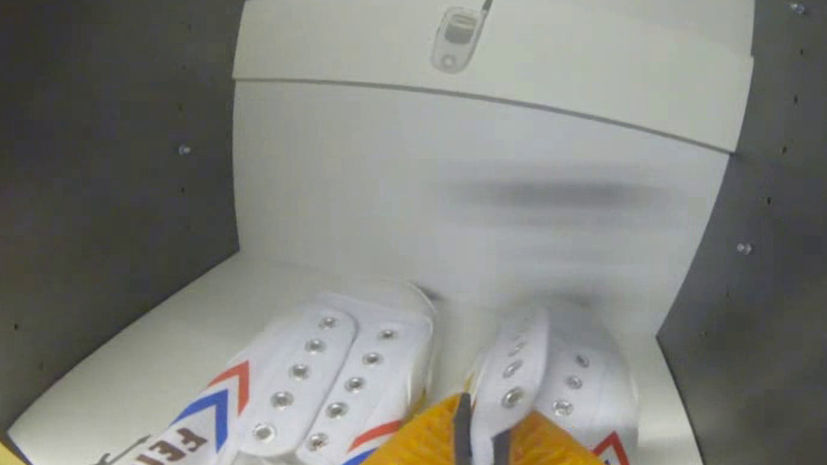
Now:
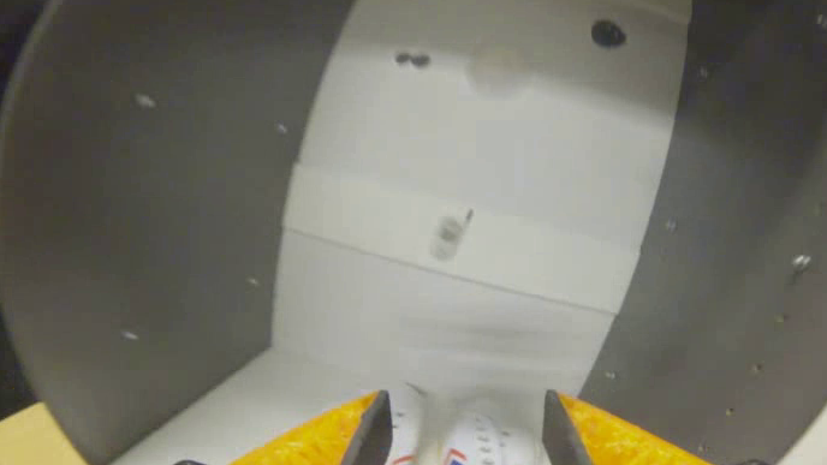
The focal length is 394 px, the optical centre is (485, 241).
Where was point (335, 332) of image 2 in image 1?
[313, 217]
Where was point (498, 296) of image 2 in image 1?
[546, 127]
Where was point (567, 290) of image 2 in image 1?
[654, 114]
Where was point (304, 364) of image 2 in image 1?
[278, 271]
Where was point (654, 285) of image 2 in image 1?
[792, 88]
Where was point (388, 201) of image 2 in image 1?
[367, 12]
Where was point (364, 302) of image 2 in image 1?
[345, 163]
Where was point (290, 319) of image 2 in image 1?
[255, 209]
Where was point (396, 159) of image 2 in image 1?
out of view
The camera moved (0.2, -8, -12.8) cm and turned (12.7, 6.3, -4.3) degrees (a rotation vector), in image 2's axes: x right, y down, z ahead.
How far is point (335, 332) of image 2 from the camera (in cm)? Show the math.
In image 1: (313, 217)
Lens distortion: too large to triangulate
Estimated depth ≈ 37.3 cm
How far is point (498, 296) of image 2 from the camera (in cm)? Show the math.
In image 1: (546, 127)
Lens distortion: too large to triangulate
Estimated depth ≈ 35.4 cm
